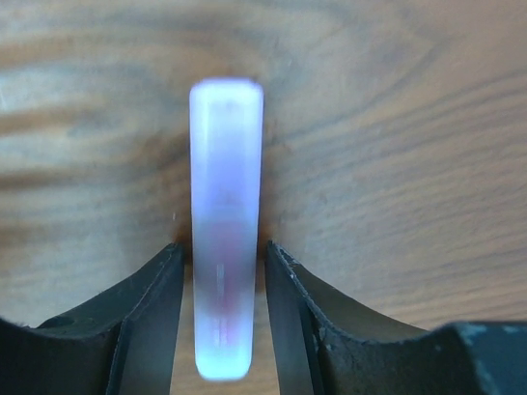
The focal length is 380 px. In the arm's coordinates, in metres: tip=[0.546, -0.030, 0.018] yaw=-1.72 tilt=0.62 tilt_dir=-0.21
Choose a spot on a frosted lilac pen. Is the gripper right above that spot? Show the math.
Frosted lilac pen: pixel (225, 104)
Going straight down, the gripper lands at: (222, 250)
Offset right in the image ≈ 0.001 m
Offset up in the image ≈ 0.056 m
Image right, in the arm's axes = (cos(yaw), sin(yaw)) = (cos(-1.72), sin(-1.72)) = (-0.149, -0.989)
Image up, in the arm's axes = (-sin(yaw), cos(yaw)) = (0.989, -0.149)
Move = offset right * image right + offset up * image up = 0.001 * (-0.149, -0.989) + 0.056 * (0.989, -0.149) = (0.055, -0.009) m
Target = tip + move = (0.546, -0.030) + (0.055, -0.009) = (0.601, -0.039) m
Length of the move = sqrt(0.055^2 + (-0.009)^2) = 0.056 m
Lined up (within 0.02 m)? 0.056 >= 0.02, so no
